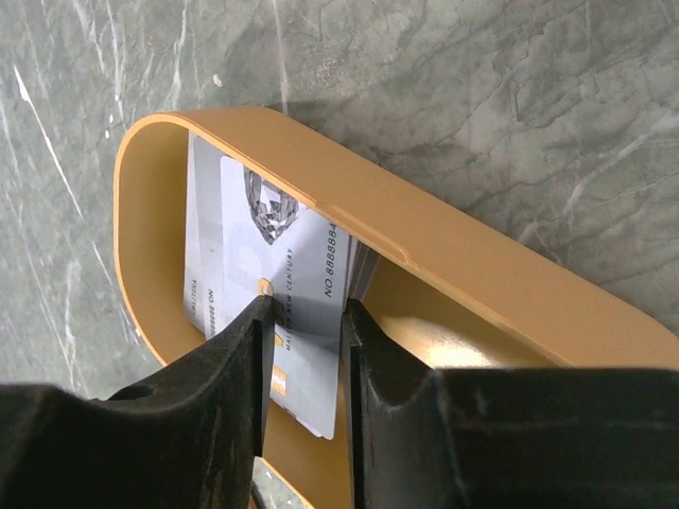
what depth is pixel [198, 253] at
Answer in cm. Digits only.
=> 17.0
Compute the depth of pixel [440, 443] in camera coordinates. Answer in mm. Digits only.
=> 37
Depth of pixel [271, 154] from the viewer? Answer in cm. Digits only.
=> 12.0
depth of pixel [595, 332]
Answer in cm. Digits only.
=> 9.5
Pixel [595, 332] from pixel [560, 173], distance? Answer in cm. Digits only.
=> 4.1
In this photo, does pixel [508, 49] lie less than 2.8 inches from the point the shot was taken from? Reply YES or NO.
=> NO.
